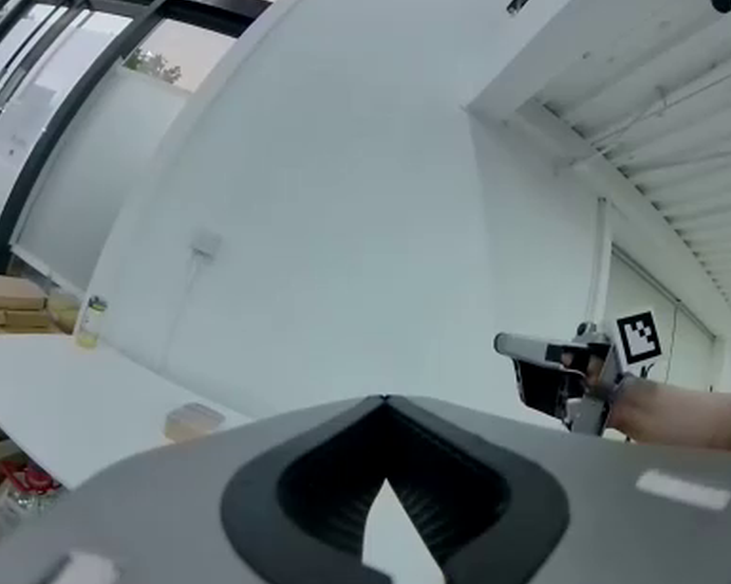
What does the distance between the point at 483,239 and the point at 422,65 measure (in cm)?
96.5

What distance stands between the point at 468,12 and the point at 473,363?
7.029ft

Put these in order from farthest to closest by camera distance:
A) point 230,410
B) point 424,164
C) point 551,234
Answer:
point 551,234, point 424,164, point 230,410

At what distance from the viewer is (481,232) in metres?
1.218

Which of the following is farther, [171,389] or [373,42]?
[373,42]

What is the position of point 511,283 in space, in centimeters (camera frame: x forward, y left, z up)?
(125.0, -68.9, 3.1)

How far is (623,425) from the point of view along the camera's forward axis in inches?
9.70

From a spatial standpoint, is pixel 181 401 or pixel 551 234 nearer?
pixel 181 401

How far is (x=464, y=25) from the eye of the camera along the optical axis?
125.9 cm

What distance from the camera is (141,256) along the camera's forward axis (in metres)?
0.927

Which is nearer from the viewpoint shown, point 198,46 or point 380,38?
point 380,38

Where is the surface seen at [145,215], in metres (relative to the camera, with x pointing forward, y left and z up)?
(0.928, 0.843, 0.270)

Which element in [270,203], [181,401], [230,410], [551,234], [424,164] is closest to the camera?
[181,401]

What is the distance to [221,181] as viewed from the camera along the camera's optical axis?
3.267 feet

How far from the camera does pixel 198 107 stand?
95.1cm

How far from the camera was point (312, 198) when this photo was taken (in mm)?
1067

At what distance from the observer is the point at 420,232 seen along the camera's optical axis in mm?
1154

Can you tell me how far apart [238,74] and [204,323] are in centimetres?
105.5

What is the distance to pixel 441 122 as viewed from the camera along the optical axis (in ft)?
3.905

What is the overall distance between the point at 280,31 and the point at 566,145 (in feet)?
5.366

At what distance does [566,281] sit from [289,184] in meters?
1.467

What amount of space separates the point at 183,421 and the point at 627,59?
6.924 feet

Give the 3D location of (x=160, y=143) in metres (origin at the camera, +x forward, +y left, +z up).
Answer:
(0.918, 0.825, 0.564)
